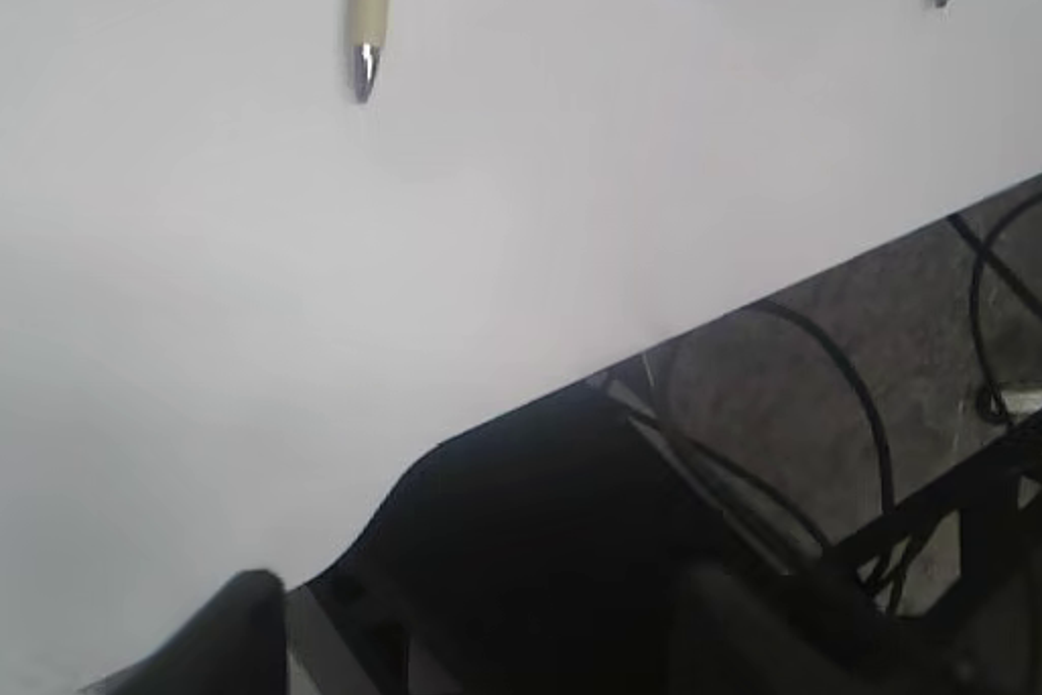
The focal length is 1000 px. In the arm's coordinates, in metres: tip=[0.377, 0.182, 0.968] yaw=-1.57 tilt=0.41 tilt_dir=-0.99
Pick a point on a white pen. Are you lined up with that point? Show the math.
White pen: pixel (366, 21)
Spot straight below the gripper: (252, 390)
Error right in the picture ≈ 0.036 m
Error up in the picture ≈ 0.110 m
Picture right, in the arm's axes = (cos(yaw), sin(yaw)) = (cos(-1.57), sin(-1.57)) = (0.001, -1.000)
Picture up, in the arm's axes = (-sin(yaw), cos(yaw)) = (1.000, 0.001)
Move = error right × picture right + error up × picture up = 0.036 × (0.001, -1.000) + 0.110 × (1.000, 0.001) = (0.110, -0.036) m
Goal = tip + move = (0.377, 0.182) + (0.110, -0.036) = (0.487, 0.146) m
Length of the move = √(0.110² + (-0.036)²) = 0.116 m
Lined up (within 0.02 m)? 0.116 ≥ 0.02, so no
